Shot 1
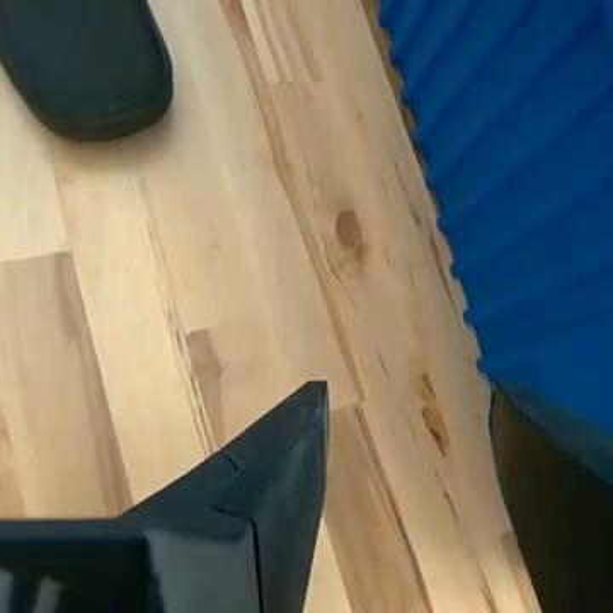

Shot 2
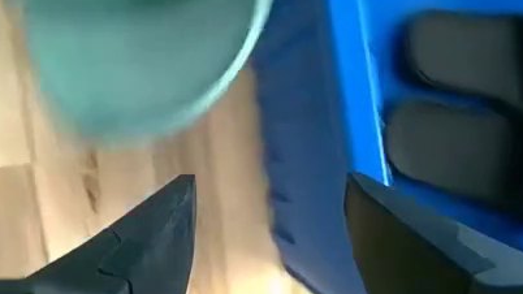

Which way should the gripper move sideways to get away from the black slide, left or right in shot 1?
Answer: Right
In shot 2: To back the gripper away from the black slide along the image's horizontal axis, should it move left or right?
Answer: Left
